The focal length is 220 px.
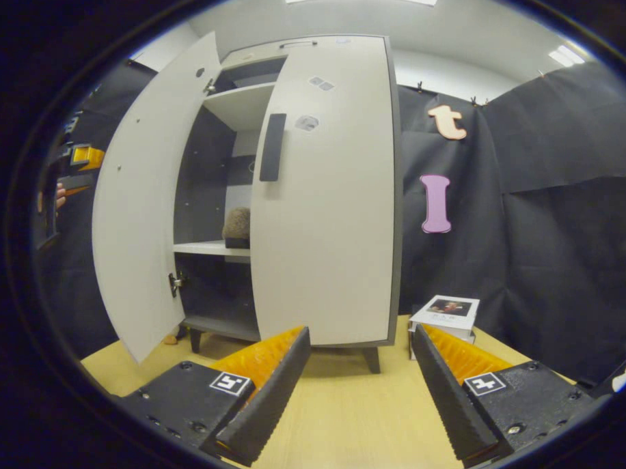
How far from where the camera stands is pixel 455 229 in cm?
80.9

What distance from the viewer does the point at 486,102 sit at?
0.74 metres

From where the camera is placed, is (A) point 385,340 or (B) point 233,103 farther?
(B) point 233,103

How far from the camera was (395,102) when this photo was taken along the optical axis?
349 mm

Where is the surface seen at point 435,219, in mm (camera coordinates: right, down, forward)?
(514, -79, 818)

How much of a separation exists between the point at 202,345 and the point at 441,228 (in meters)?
1.01

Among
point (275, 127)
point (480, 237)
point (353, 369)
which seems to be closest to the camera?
point (275, 127)

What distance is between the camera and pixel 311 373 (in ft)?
1.30

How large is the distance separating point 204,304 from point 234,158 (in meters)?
0.54

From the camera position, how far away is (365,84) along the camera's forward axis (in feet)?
1.15

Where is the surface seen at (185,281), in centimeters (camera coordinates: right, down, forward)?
(-32.5, 12.3, 46.5)

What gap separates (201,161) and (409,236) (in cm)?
81.9

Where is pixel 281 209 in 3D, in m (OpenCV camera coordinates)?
(-0.054, -0.048, 0.362)

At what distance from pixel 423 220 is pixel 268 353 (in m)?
0.88

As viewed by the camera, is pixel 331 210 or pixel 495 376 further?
pixel 331 210

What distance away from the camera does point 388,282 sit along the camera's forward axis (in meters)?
0.35

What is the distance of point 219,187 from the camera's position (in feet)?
2.13

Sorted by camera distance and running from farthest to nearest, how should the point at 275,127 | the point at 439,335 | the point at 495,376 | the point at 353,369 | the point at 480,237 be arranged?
the point at 480,237
the point at 353,369
the point at 275,127
the point at 439,335
the point at 495,376

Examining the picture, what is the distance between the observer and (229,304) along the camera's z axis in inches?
22.06

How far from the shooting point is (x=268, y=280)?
370 mm

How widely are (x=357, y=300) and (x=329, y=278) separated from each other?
66 millimetres

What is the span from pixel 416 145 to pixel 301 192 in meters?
0.78

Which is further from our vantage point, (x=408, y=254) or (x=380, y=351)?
(x=408, y=254)
